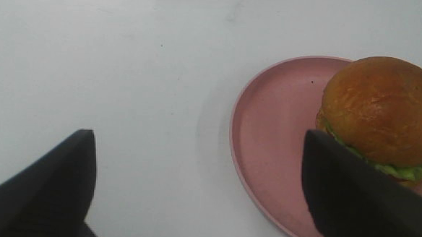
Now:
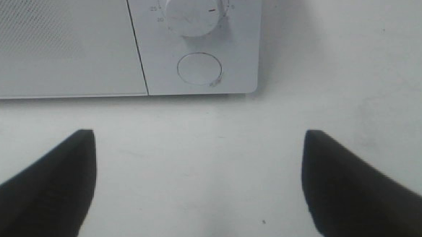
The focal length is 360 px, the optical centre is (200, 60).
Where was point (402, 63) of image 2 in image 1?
out of view
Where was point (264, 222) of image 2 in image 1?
[163, 45]
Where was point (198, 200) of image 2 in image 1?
[134, 34]
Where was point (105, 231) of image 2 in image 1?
[86, 41]
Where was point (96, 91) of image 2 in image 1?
out of view
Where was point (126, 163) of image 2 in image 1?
[101, 15]
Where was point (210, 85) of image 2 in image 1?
out of view
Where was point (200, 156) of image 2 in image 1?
[141, 16]
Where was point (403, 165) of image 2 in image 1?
[245, 31]
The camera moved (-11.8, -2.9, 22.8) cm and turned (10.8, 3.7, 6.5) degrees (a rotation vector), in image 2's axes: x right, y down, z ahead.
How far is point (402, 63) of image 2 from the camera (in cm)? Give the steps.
In image 1: out of view, so can't triangulate
Depth by eye ≈ 35.2 cm
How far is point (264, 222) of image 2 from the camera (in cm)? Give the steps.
In image 1: (163, 45)
Lens distortion: small
Corrected for the turn = (163, 45) rotated by (-10.8, -3.7, -6.5) degrees = (141, 119)
Shift in x = 141 - 264 = -123 px
Pixels from centre = 141 - 200 = -59 px
Depth = (focal length · move right - pixels from centre · move ahead) / shift = (360 · (-11.8) - (-59) · 22.8) / (-123) = (-4248 - (-1345.2)) / (-123) = -2902.8 / (-123) = 23.6 cm
